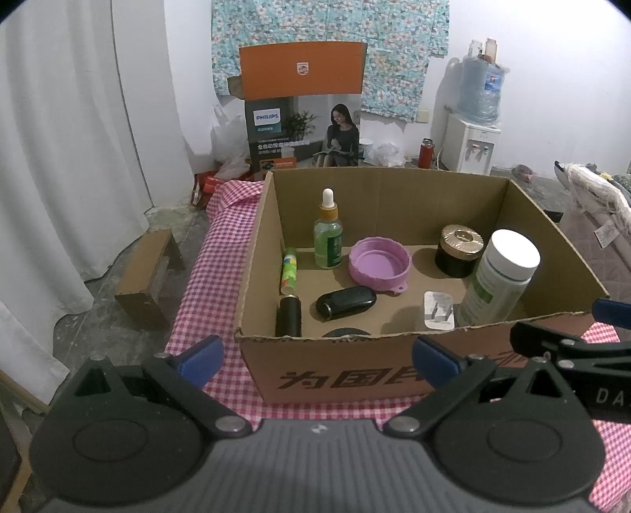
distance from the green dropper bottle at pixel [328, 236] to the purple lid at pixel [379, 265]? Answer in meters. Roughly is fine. 0.08 meters.
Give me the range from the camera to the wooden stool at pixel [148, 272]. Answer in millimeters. 770 millimeters.
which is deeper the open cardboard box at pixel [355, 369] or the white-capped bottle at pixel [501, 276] The white-capped bottle.
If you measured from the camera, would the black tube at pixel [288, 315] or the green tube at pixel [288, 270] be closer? The black tube.
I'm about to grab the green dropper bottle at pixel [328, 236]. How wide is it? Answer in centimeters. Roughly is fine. 3 centimeters.
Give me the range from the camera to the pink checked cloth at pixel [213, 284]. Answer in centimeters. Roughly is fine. 33 centimeters.
